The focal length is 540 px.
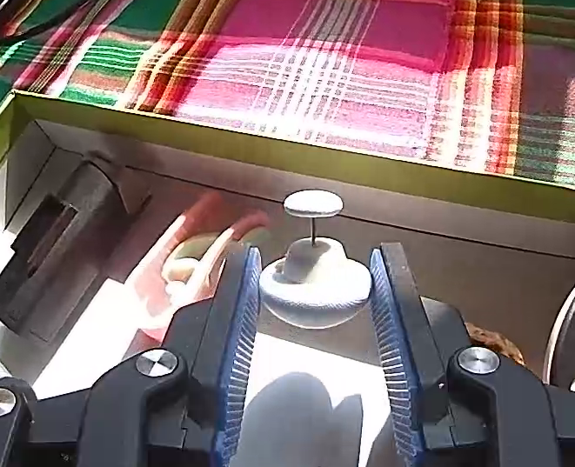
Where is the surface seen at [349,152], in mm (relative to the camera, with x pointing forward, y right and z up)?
(136, 16, 21)

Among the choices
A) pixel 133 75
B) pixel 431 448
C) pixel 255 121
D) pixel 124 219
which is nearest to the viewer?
pixel 431 448

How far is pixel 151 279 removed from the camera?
0.151 metres

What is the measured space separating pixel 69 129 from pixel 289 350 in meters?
0.114

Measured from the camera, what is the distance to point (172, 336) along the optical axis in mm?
93

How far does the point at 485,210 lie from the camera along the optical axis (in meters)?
0.134

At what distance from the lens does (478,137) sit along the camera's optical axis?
0.561 feet

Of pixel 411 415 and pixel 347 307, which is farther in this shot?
pixel 347 307

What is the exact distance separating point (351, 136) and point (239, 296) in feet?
0.316

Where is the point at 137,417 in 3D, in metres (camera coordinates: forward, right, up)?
(0.074, -0.022, -0.028)

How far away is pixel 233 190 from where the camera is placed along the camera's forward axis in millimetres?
172

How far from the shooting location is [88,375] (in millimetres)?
159

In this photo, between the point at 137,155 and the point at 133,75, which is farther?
the point at 133,75

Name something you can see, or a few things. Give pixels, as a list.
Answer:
- walnut (497,340)

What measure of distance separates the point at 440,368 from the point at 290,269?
44 millimetres

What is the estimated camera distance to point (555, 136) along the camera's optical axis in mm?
165

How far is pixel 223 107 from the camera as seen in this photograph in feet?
0.658
